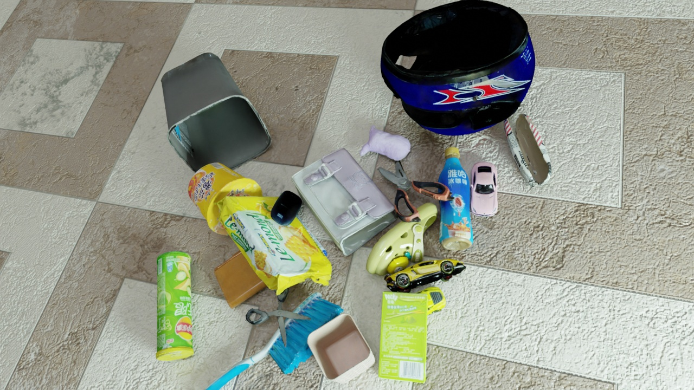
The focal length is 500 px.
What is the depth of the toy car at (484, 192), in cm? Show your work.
Opposite edges: (484, 162), (484, 216)
Actual size parallel to the image plane ≈ 11.2 cm
Size in pixels = 216 − 162 = 54 px
Depth = focal length × actual size / size in pixels = 500 × 11.2 / 54 = 103.7 cm
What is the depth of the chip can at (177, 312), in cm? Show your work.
Opposite edges: (175, 251), (174, 360)
Actual size parallel to the image plane ≈ 22.5 cm
Size in pixels = √((175 − 174)² + (360 − 251)²) = 109 px
Depth = focal length × actual size / size in pixels = 500 × 22.5 / 109 = 103.2 cm
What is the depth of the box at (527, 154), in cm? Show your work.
Opposite edges: (517, 117), (544, 183)
Actual size parallel to the image plane ≈ 14.8 cm
Size in pixels = √((544 − 517)² + (183 − 117)²) = 71 px
Depth = focal length × actual size / size in pixels = 500 × 14.8 / 71 = 104.2 cm
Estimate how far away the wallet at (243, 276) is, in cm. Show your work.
Opposite edges: (224, 262), (249, 298)
Actual size parallel to the image plane ≈ 9.2 cm
Size in pixels = √((249 − 224)² + (298 − 262)²) = 44 px
Depth = focal length × actual size / size in pixels = 500 × 9.2 / 44 = 104.5 cm
